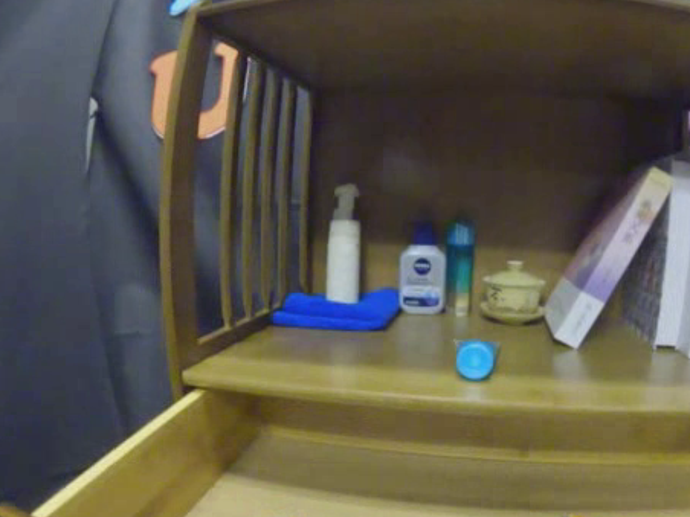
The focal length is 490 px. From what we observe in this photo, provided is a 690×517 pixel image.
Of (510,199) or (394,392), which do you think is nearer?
(394,392)

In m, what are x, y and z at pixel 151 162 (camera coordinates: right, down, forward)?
(-0.479, -0.282, 1.118)

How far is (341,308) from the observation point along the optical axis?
580 mm

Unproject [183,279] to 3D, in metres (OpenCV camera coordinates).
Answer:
(-0.147, 0.017, 0.431)

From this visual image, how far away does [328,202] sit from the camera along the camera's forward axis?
0.72 meters

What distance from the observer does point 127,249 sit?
3.913ft

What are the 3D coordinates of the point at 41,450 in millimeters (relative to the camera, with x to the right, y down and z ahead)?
(-831, 506, 1004)

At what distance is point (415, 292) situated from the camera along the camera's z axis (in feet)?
2.15

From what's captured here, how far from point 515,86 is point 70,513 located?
2.298 feet

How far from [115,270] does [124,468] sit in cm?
101.9

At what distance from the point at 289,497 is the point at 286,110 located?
0.53m

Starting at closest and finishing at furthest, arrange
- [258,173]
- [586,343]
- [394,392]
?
[394,392] < [586,343] < [258,173]

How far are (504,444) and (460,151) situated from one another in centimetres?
45.2

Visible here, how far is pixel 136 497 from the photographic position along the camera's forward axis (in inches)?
11.69

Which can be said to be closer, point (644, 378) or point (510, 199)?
point (644, 378)

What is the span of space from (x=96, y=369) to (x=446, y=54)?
3.880 feet

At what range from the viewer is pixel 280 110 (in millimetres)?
630

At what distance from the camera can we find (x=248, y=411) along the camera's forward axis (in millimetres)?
486

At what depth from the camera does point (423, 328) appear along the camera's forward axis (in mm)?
583

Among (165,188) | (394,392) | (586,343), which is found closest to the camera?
(394,392)

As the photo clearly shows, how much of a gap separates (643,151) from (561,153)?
124 mm

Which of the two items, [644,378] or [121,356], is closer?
[644,378]

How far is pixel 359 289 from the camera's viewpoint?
72.8cm
